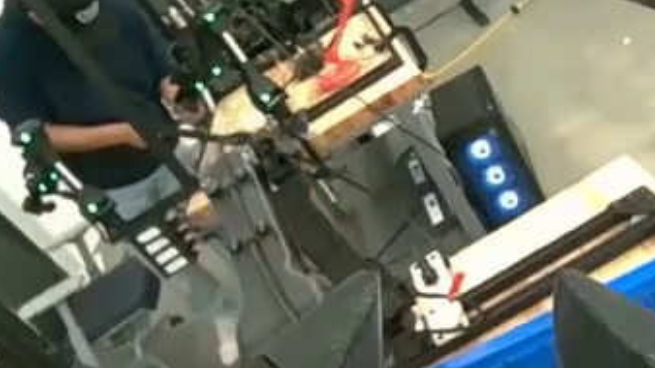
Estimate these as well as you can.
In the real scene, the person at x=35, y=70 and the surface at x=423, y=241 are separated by 128 cm, point to point.
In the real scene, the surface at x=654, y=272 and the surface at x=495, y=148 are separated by 172 cm, point to point.
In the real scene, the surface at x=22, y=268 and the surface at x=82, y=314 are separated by 34 cm, point to point.
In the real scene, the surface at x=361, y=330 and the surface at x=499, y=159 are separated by 216 cm, point to point.
